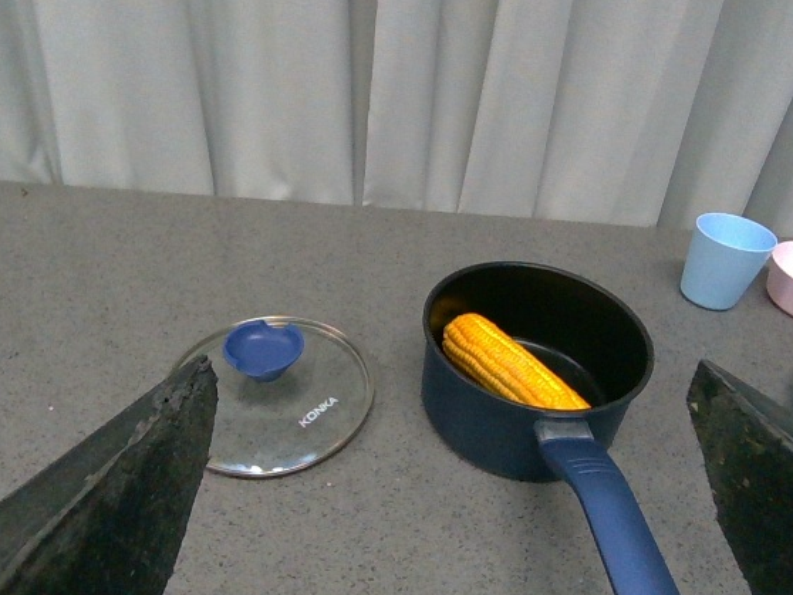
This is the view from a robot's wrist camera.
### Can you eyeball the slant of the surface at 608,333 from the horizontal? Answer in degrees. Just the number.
85

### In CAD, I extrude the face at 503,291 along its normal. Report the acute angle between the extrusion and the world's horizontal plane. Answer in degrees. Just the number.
5

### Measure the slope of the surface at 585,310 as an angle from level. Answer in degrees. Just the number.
87

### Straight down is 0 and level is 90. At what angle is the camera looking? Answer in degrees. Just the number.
54

